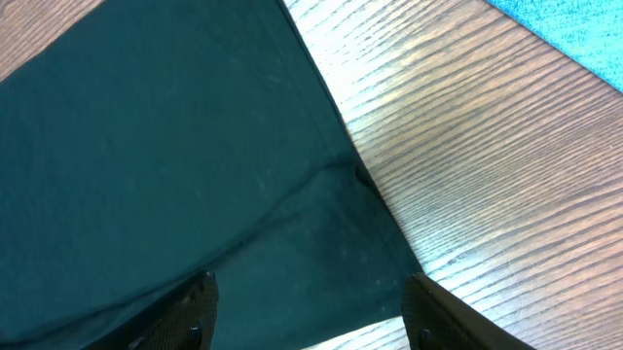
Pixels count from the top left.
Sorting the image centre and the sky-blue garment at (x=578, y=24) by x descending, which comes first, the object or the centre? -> the object
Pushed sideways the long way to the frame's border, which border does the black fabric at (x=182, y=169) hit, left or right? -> right
